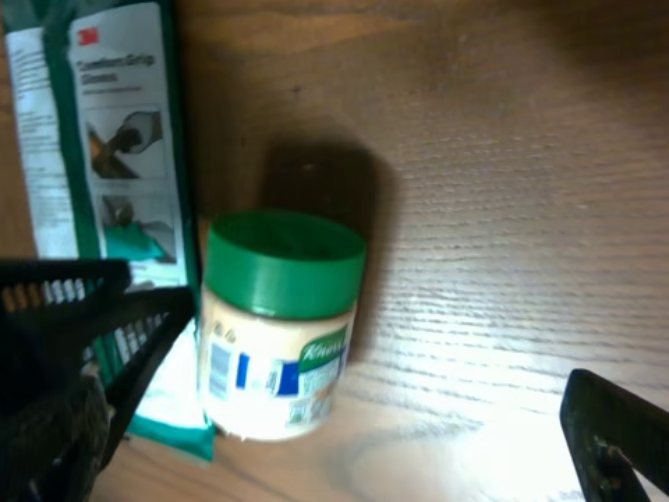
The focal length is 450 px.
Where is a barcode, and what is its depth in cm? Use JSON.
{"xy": [220, 356], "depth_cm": 17.5}
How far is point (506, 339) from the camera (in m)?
0.196
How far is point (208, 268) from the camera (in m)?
0.178
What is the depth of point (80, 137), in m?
0.254
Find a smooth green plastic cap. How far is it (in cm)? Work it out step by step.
Location: (285, 257)
Endpoints: (206, 257), (361, 272)
Apparent span = √((361 − 206)² + (272 − 257)²) = 156 px
Real span ≈ 6.0 cm
Depth = focal length × real span ÷ apparent span = 450 × 6.0 ÷ 156 = 17.3 cm
